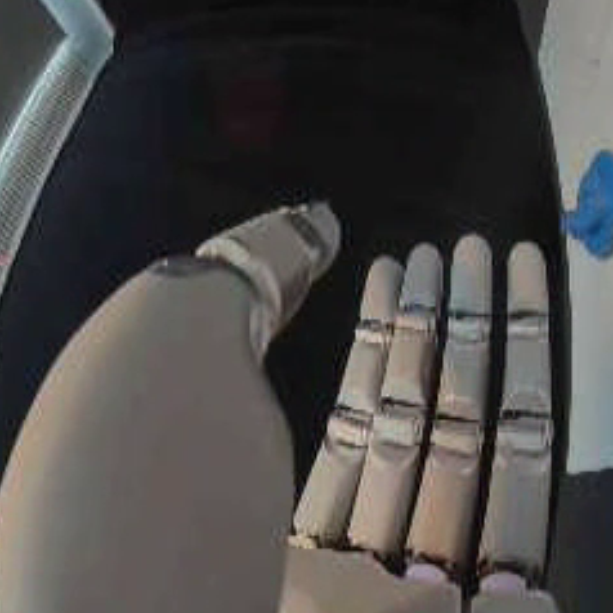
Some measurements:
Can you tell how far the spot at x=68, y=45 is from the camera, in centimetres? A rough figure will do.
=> Roughly 122 centimetres.
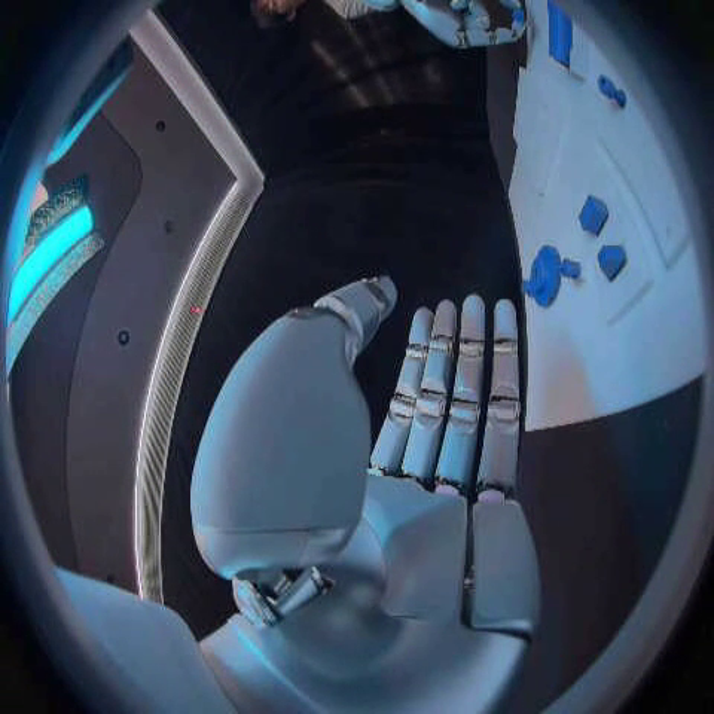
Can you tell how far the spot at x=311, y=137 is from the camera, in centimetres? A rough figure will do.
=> Roughly 107 centimetres.
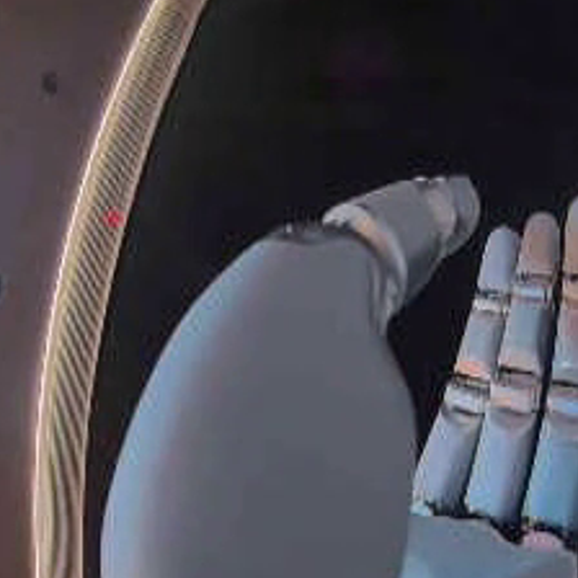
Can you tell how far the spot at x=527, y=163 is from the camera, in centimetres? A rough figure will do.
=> Roughly 53 centimetres.
